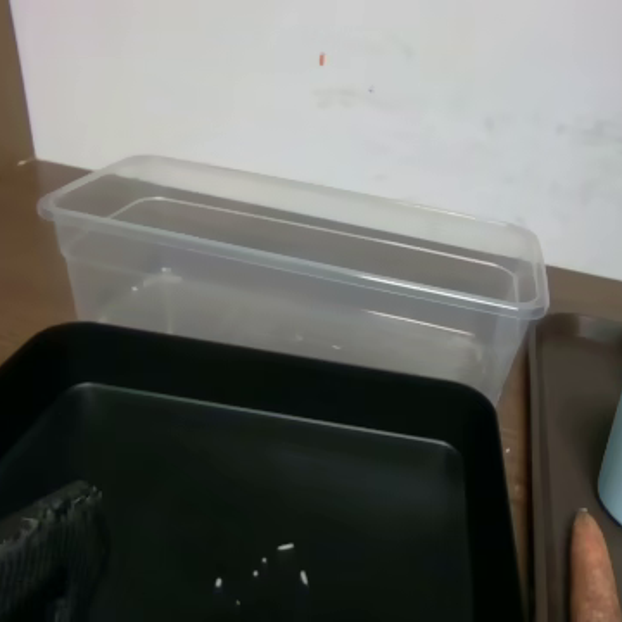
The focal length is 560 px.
[request] If arms enter from the left and right edges of the photo and the nearer arm always does the grasp, should the right arm take the thin orange-brown sausage?
[A] yes
[B] no
[reply] A
[request] Which half of the picture would contain the thin orange-brown sausage, left or right, after a flip that keeps the left and right edges where they are?
[A] left
[B] right
[reply] B
